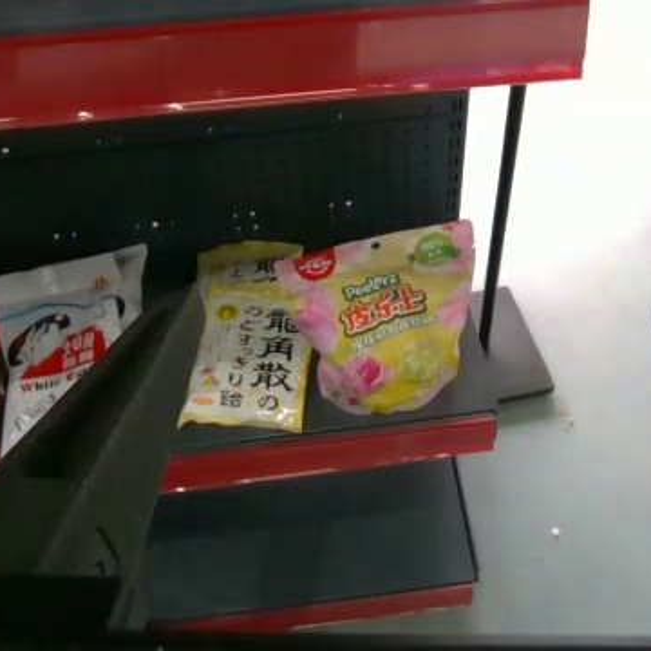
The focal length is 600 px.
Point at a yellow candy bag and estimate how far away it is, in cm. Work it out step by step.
Position in the image: (378, 290)
Edges: (311, 341), (468, 306)
Apparent size = √((468 − 311)² + (341 − 306)²) = 161 px
Real size ≈ 15.1 cm
Depth = focal length × real size ÷ apparent size = 600 × 15.1 ÷ 161 = 56.3 cm
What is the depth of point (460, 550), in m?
0.928
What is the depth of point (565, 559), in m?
1.059
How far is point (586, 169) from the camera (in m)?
1.627
